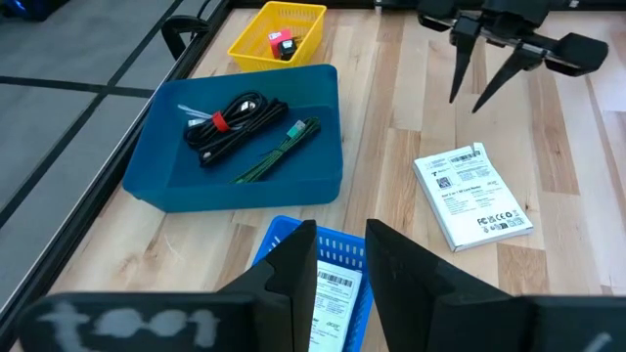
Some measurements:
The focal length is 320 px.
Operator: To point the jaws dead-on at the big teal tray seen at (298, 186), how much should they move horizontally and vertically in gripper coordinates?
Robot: Left 29 mm; down 71 mm.
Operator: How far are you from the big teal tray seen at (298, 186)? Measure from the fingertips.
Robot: Approx. 242 mm.
